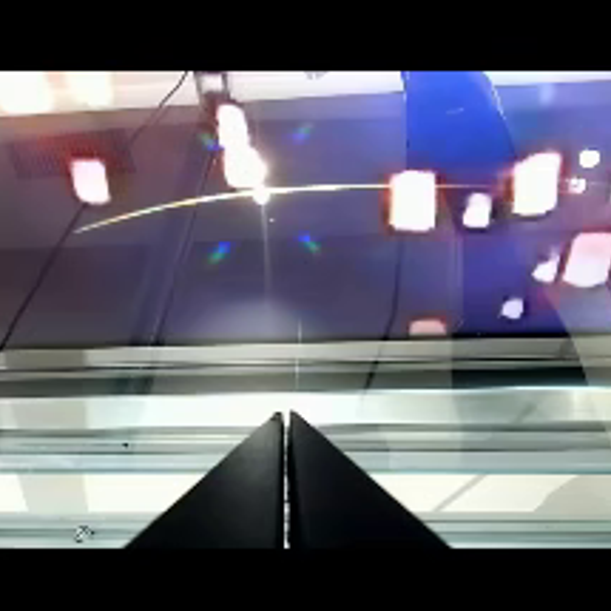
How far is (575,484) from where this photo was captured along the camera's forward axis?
0.36m

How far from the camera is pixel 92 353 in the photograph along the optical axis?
1.060ft

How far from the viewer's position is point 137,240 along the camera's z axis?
10.94 inches

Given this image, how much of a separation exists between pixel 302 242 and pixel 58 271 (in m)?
0.11

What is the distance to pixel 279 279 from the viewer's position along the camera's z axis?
29.2 cm

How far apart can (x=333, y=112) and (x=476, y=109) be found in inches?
1.98

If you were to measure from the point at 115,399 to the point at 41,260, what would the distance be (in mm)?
93

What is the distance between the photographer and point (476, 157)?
0.25 metres

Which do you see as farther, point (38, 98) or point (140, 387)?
point (140, 387)

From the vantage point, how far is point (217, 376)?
1.087 feet

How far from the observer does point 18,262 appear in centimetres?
28.6

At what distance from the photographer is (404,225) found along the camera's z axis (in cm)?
27.3

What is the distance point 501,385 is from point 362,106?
16.5 cm

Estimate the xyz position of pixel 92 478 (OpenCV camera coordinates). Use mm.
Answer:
(-127, 103, 377)

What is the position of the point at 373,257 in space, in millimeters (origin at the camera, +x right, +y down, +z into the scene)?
(29, -21, 284)

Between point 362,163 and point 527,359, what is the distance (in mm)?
135

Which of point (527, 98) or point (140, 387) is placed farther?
point (140, 387)

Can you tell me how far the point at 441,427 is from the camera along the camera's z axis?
350mm

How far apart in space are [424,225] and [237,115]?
0.09 meters

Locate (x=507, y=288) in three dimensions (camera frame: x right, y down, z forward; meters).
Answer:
(0.089, -0.007, 0.294)
